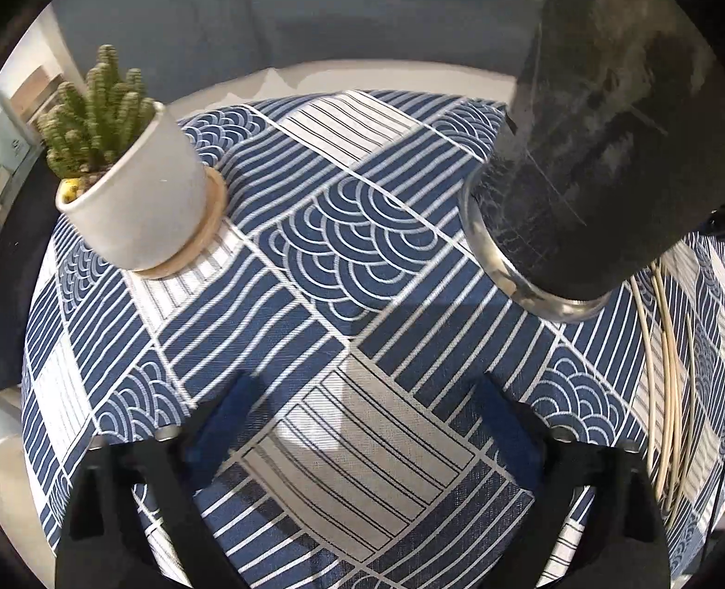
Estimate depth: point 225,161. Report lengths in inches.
Approx. 7 inches.
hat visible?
No.
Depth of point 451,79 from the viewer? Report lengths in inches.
Approx. 9 inches.
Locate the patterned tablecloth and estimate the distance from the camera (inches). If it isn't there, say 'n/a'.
344,254, 6 inches
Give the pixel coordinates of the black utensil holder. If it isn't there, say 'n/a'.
591,171
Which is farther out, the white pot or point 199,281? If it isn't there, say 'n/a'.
Point 199,281.
